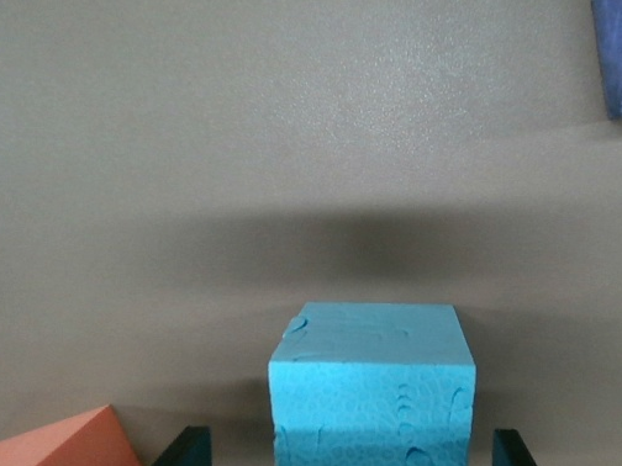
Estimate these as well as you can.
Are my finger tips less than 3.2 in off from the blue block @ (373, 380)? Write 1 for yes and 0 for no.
1
